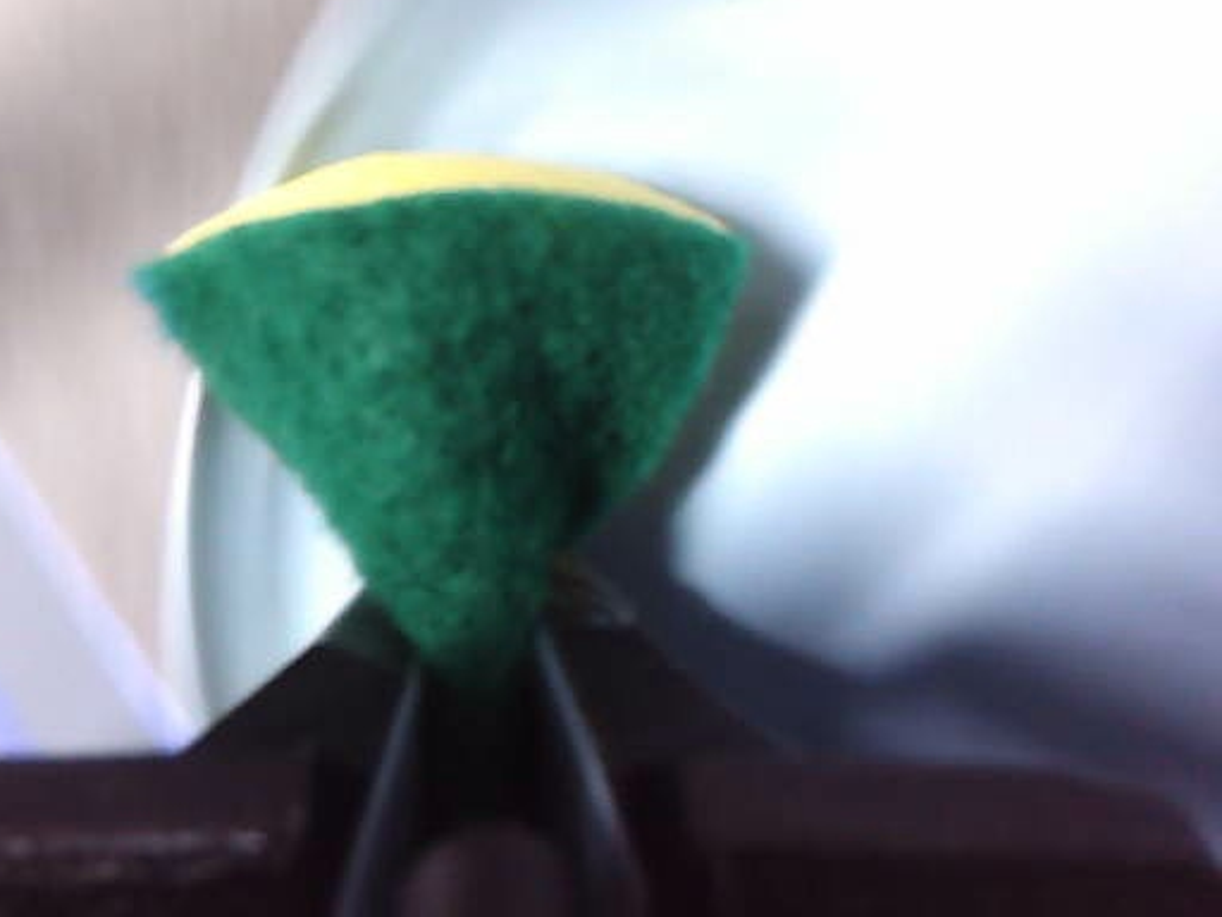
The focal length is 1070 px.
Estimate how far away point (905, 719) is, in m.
0.129
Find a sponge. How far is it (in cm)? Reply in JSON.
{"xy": [466, 342], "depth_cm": 9.1}
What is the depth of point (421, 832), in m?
0.096
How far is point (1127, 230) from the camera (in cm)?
11.2
